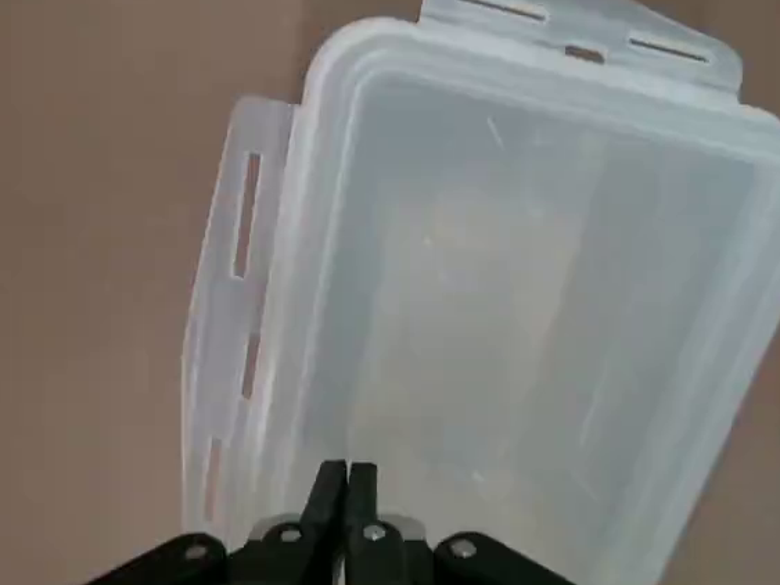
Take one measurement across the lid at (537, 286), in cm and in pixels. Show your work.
Physical span ≈ 27.6 cm
Opposite edges: (208, 230), (776, 328)
Span in the image = √((776 - 208)² + (328 - 230)²) = 576 px
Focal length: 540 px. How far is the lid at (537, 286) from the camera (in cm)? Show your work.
Distance from the camera = focal length × physical span / span in the image = 540 × 27.6 / 576 = 25.9 cm
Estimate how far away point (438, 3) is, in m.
0.240
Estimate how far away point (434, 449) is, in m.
0.299
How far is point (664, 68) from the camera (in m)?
0.255
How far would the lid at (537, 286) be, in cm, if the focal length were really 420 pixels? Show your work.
Distance from the camera = focal length × physical span / span in the image = 420 × 27.6 / 576 = 20.1 cm
